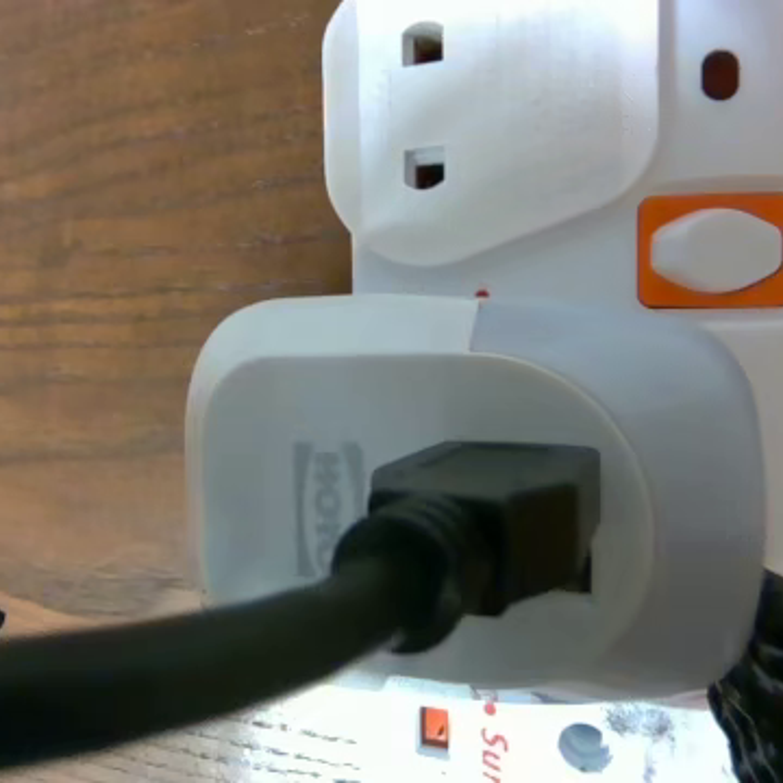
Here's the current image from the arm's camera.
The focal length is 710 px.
The fingertips will meet the white adapter at (344, 381) after a gripper-frame move of 0.4 centimetres to the right, 3.7 centimetres up and 0.4 centimetres forward.
